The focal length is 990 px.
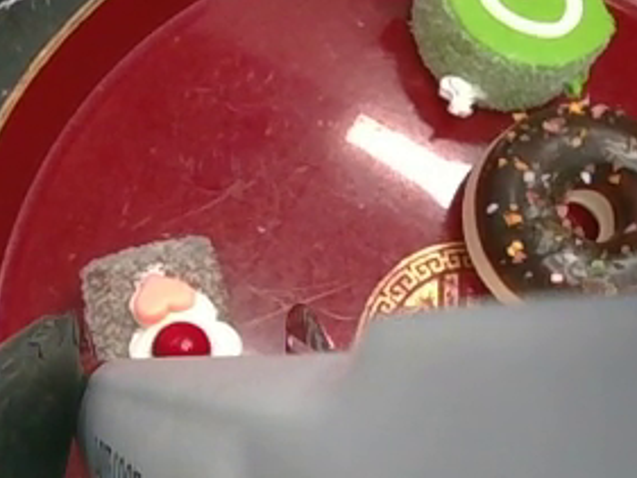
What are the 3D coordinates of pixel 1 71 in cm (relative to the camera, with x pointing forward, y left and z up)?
(30.2, 9.9, 5.2)

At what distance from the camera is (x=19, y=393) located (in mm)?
103

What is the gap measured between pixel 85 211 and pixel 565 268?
138mm

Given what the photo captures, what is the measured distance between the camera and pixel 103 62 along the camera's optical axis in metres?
0.295

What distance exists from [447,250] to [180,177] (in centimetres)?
8.4

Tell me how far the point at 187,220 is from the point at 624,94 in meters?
0.147

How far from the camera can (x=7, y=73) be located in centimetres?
30.2

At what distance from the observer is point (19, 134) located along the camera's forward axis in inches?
10.84

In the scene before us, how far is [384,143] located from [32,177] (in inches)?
4.20

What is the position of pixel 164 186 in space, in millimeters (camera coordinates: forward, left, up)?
(294, 47, 16)

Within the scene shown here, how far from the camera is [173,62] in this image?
30.4cm

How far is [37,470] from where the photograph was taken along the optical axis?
8.7 cm

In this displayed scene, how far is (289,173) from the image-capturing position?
300 millimetres

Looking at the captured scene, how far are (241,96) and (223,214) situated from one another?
3.8 cm

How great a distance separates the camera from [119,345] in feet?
0.764

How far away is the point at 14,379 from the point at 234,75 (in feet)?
0.689

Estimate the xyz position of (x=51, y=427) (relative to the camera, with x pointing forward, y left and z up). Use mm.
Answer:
(108, 30, -21)

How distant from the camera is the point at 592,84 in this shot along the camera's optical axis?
0.319m
